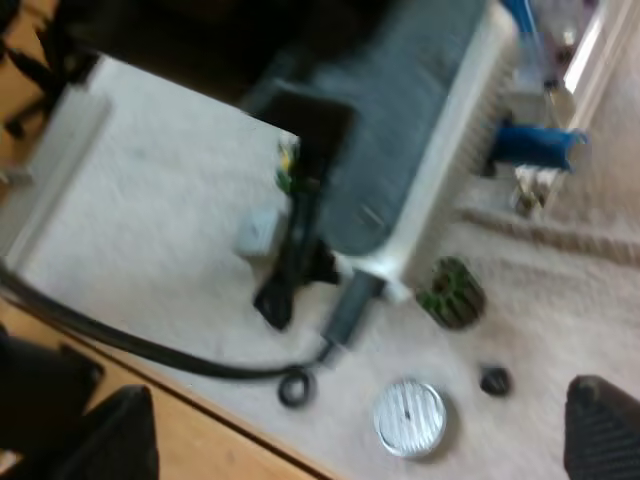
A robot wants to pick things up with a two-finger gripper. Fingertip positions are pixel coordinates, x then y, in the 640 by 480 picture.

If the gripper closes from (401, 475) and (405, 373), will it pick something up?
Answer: Yes

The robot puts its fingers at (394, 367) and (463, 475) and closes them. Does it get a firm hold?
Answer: Yes

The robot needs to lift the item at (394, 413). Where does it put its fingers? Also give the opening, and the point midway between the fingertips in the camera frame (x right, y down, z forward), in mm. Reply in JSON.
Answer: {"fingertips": [[399, 473], [440, 374]], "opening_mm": 70, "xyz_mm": [62, 116, 409]}

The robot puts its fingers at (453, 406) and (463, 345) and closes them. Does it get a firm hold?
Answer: No

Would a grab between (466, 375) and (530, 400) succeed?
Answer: Yes

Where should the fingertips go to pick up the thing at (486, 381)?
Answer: [[477, 408], [518, 361]]

